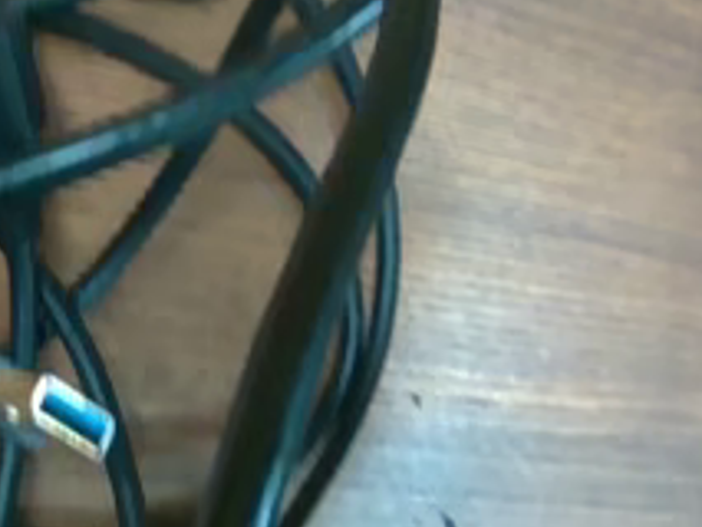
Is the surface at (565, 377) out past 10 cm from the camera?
Yes
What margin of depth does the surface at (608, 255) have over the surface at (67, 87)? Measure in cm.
Just about 10.4 cm.
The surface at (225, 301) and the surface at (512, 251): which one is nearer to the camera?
Looks like the surface at (225, 301).
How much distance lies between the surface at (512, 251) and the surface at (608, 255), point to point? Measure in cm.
That's roughly 3.6 cm.
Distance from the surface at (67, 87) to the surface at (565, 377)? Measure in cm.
Approximately 16.1 cm.
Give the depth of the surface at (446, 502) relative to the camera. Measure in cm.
I'd estimate 28.3 cm.
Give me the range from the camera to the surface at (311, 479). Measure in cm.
It's 25.5 cm away.
